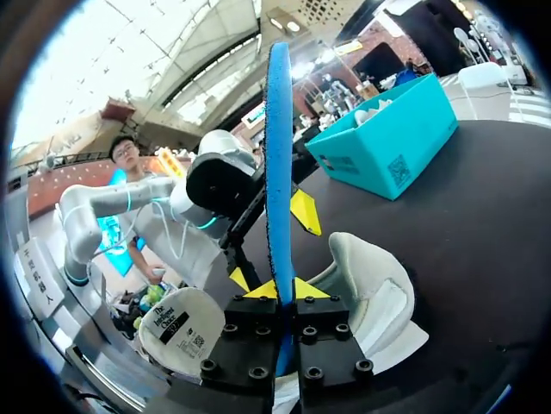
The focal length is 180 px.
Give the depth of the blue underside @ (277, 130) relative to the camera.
Around 56 millimetres
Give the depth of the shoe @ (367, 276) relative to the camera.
Around 95 millimetres
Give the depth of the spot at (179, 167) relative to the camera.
Around 4401 millimetres
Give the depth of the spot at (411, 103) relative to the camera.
Around 226 millimetres
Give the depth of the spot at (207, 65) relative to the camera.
Around 3958 millimetres
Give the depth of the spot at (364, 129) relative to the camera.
Around 235 millimetres
